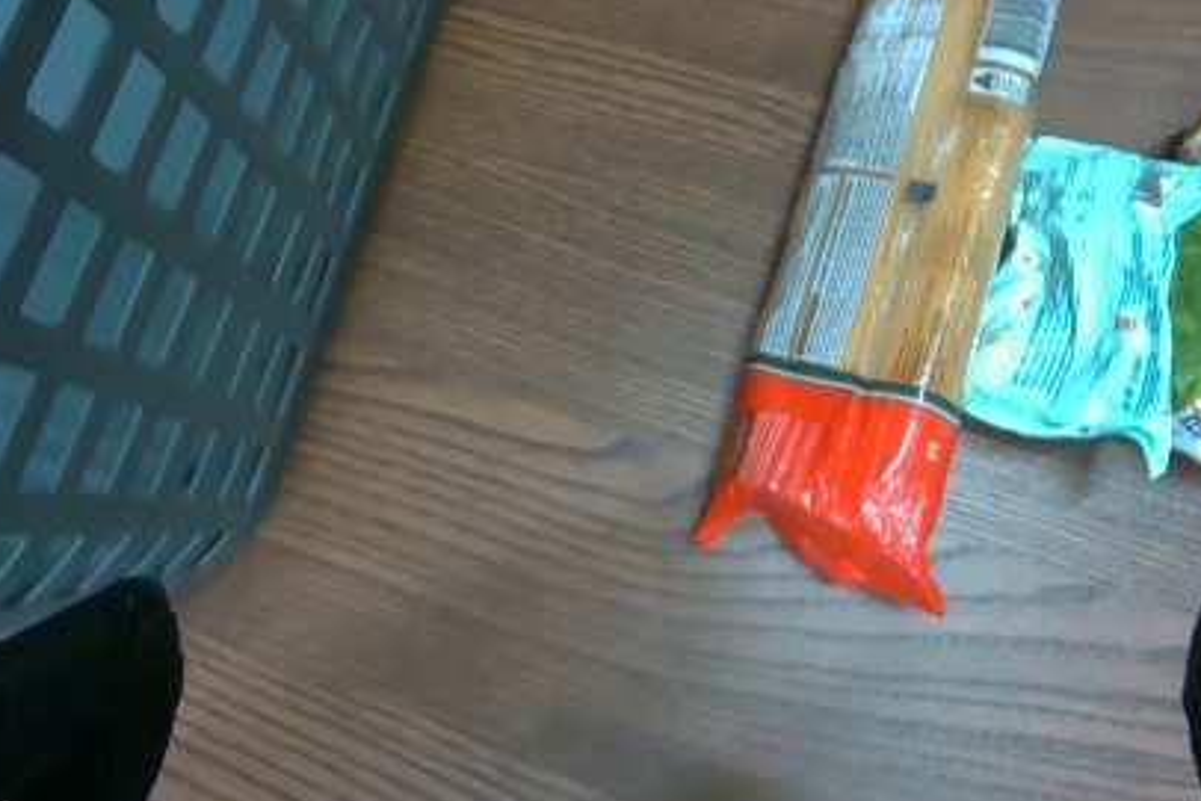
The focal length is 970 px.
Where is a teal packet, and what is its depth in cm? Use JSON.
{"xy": [1066, 376], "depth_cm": 33.8}
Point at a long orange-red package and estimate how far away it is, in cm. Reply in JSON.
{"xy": [844, 427], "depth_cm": 33.0}
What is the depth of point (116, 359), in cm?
23.2
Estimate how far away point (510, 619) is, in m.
0.354
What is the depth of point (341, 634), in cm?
35.6
